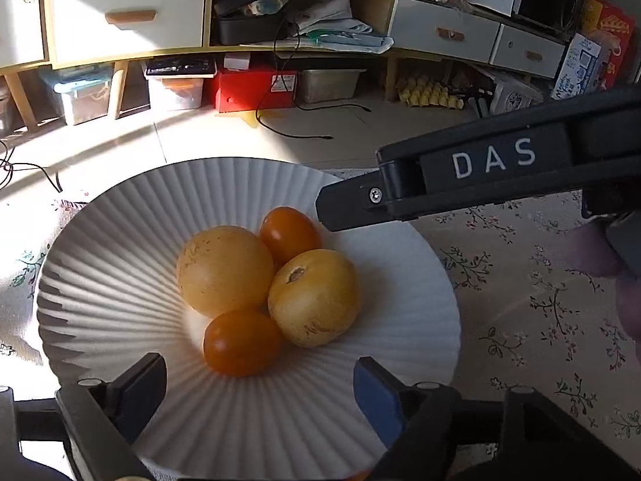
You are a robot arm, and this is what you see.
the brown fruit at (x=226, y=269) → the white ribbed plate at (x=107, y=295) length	6.1cm.
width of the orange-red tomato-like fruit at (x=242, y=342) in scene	3.6cm.
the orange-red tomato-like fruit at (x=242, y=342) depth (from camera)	18.8cm.
